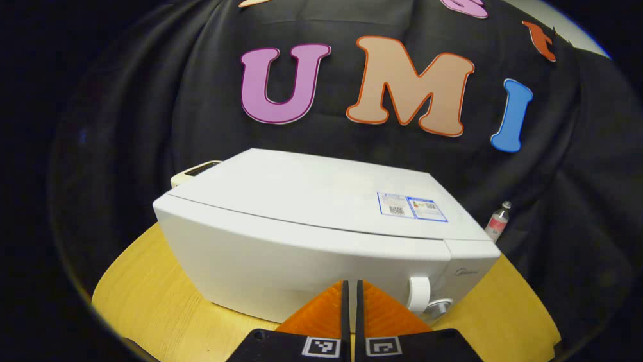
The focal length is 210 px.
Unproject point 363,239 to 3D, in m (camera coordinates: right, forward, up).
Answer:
(0.035, 0.163, -0.056)

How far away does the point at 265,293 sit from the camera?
0.20 meters

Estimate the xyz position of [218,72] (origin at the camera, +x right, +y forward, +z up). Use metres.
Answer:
(-0.386, 0.570, 0.437)

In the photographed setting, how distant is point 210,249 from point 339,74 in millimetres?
555

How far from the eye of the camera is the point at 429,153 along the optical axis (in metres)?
0.53

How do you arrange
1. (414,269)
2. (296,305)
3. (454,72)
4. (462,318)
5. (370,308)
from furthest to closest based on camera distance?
1. (454,72)
2. (462,318)
3. (296,305)
4. (414,269)
5. (370,308)

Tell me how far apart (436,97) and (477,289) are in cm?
58.8

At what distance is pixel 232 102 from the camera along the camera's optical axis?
0.61 m

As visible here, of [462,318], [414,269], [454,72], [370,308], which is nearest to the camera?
[370,308]

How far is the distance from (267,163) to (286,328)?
0.942 ft

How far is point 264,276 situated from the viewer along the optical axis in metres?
0.18

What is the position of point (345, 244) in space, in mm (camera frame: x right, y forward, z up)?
(19, 157, -58)

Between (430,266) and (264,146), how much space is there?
0.61 metres

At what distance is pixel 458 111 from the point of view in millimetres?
460

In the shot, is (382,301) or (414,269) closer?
(382,301)

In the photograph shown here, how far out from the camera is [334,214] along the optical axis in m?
0.20

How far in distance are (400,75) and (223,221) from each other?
1.825 ft

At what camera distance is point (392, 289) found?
0.17 metres

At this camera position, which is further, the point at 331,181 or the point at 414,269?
the point at 331,181

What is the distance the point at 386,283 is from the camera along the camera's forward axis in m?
0.16

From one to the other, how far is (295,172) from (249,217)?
13.6 centimetres

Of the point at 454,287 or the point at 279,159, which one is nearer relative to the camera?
the point at 454,287

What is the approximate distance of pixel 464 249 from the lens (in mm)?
148
